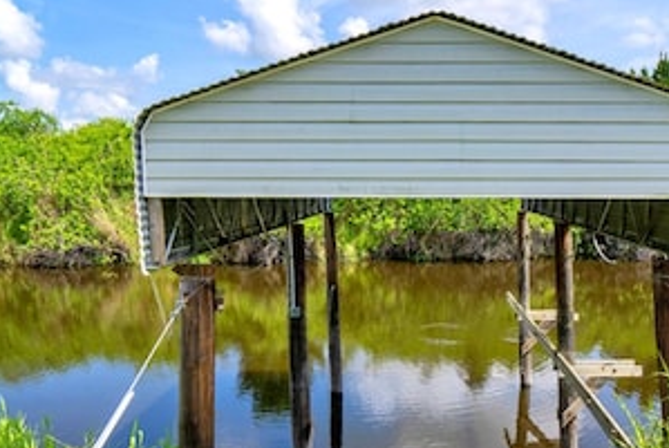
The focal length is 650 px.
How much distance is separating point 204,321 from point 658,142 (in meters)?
5.00

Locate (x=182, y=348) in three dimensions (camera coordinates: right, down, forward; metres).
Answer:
(-1.61, 1.37, 7.23)

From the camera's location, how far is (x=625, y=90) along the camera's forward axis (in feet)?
19.6

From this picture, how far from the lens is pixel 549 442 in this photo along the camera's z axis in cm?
1065

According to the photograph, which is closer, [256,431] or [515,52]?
[515,52]

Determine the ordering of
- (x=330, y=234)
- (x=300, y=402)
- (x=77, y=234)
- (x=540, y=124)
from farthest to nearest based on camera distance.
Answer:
(x=77, y=234)
(x=330, y=234)
(x=300, y=402)
(x=540, y=124)

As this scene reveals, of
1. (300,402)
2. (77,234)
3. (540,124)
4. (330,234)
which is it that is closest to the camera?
(540,124)

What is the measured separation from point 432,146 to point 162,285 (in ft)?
71.4

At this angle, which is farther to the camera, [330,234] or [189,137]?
[330,234]

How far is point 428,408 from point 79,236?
72.1 ft

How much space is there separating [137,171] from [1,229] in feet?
89.1

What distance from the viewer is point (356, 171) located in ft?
20.6

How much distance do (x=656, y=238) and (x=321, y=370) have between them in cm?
875

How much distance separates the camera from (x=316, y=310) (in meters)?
21.3

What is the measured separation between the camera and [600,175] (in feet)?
19.7

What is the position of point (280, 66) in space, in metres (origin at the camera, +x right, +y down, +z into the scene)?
(-0.46, -1.46, 6.34)

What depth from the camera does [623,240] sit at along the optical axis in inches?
375

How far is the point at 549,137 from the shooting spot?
6.13 meters

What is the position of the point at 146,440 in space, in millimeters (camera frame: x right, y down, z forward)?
(-3128, 3690, 11239)

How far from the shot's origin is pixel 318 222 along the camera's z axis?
31187 millimetres

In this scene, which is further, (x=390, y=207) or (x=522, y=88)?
(x=390, y=207)

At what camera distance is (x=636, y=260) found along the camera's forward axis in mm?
28633

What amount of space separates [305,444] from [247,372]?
5.24m
